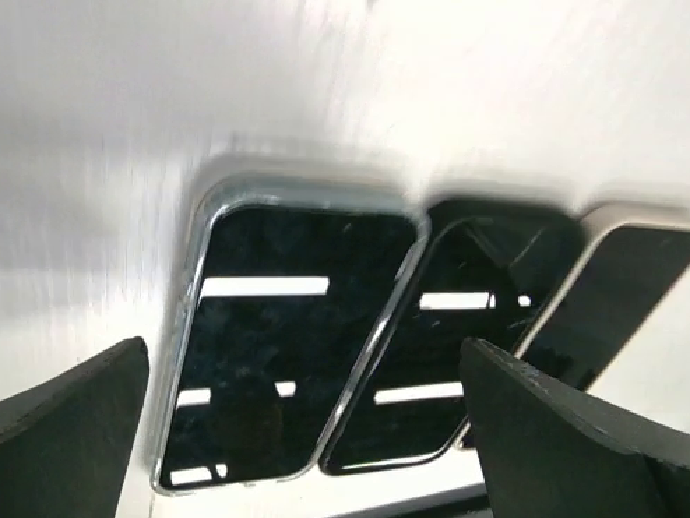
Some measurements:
- The surface at 363,240 is how far from the camera (centimeters)? Roughly is fine. Don't use digits.
- seventeen centimetres
- How much larger is the depth of the surface at 567,57 than that of the surface at 137,39 (centimeters)? Roughly is fine. Don't use digits.
- five centimetres
- The surface at 567,57 from the surface at 115,504, distance (centimeters)? Roughly is fine. Don't use digits.
- eighteen centimetres
- Work out how far the surface at 633,453 is from the camera's viewpoint. In centimeters, please. Roughly is fine. Don't use digits.
- seven centimetres
- Which of the two, the surface at 221,243 or the surface at 115,504, is further from the camera?
- the surface at 221,243
- Depth estimate for the surface at 50,4, please. In centimeters, please. Roughly is fine. Don't use digits.
- eleven centimetres
- In the actual world, the surface at 137,39 is how far from the surface at 50,4 (centimeters)? Roughly is fine. Don't use digits.
- two centimetres
- how far is it the surface at 363,240 to the surface at 633,453
In centimeters, please. Roughly is fine. Don't use digits.
- eleven centimetres
